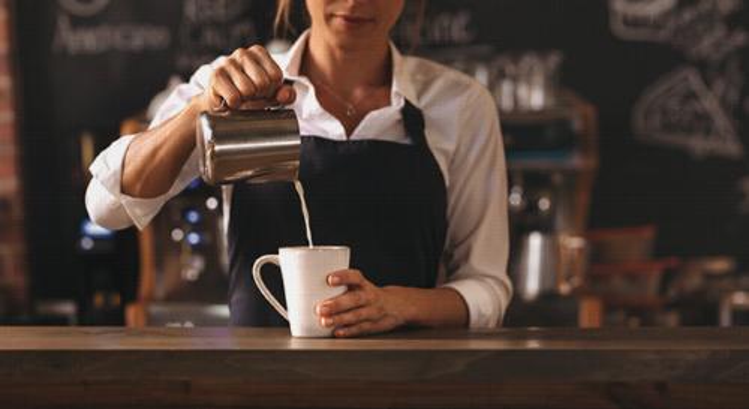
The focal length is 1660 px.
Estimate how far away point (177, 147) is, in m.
1.968
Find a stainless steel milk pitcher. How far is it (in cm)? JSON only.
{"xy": [249, 146], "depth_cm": 180.5}
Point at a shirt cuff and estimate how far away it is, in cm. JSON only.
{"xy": [114, 179], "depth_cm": 200.6}
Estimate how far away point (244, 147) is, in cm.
180.5
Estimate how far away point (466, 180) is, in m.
2.147
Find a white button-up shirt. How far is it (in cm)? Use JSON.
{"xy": [445, 138], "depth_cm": 216.4}
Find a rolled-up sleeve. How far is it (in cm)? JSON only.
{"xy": [480, 214], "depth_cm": 212.7}
